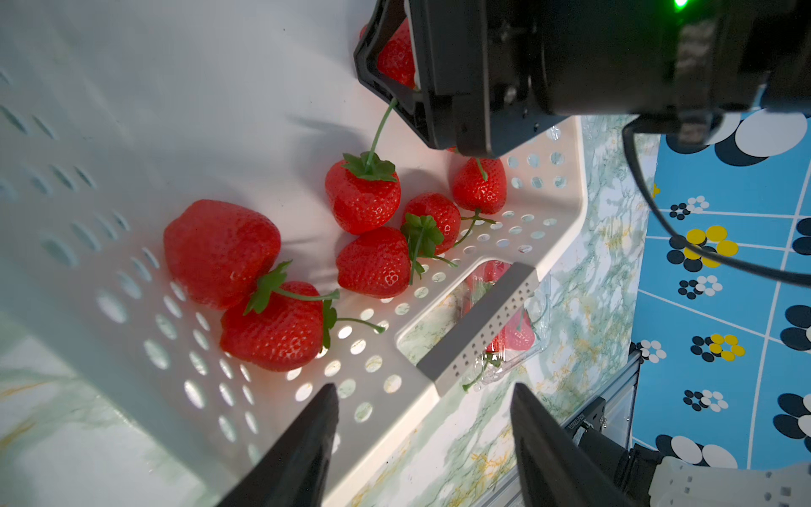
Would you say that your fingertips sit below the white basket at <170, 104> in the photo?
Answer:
yes
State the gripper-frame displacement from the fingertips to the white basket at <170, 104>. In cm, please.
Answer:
left by 10.4 cm, then up by 8.1 cm, then forward by 6.7 cm
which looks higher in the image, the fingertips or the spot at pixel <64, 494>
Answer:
the fingertips
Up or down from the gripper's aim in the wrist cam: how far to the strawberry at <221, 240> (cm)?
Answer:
up by 3.5 cm
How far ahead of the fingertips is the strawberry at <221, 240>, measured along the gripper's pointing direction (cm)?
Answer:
~4.1 cm
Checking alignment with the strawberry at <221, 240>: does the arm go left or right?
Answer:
left
